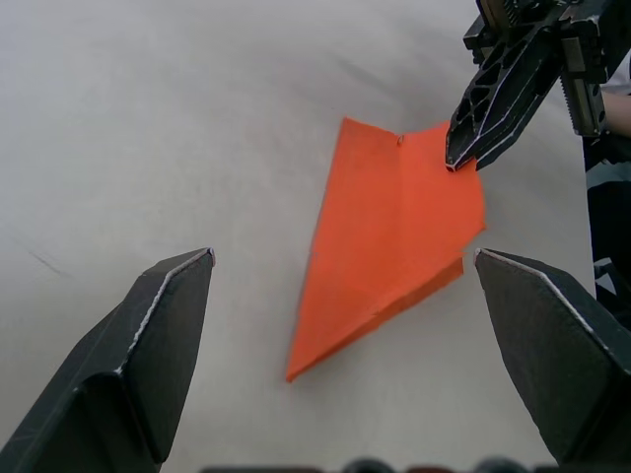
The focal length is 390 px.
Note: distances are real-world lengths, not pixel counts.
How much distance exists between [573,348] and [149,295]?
74 millimetres

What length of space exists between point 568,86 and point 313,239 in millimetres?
147

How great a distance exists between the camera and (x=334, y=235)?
170mm

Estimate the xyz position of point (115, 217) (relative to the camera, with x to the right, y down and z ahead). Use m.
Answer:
(-0.071, -0.006, 0.138)

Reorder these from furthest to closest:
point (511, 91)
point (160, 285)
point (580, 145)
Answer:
point (580, 145) > point (511, 91) > point (160, 285)

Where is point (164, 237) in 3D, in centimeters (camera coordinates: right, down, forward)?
(-5.5, 0.1, 14.0)

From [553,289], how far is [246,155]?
13.7cm

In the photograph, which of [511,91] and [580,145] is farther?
[580,145]

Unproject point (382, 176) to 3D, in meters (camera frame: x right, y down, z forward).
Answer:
(0.034, -0.030, 0.197)

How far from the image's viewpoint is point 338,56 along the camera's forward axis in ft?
0.825

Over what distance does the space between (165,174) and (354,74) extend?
14.6 centimetres

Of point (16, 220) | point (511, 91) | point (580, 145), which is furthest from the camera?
point (580, 145)

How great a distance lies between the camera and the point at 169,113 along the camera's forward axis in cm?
17.4

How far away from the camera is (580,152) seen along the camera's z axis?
0.301 metres

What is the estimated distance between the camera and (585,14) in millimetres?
158

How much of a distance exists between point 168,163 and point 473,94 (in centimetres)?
14.2

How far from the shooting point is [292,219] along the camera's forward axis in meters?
0.165

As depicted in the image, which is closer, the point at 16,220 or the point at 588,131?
the point at 16,220

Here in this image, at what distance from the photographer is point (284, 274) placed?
0.490 feet

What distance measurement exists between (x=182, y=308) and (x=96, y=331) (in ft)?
0.055

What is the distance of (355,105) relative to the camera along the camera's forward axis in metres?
0.225

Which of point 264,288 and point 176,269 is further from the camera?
point 264,288

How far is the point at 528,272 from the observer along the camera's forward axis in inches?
3.07
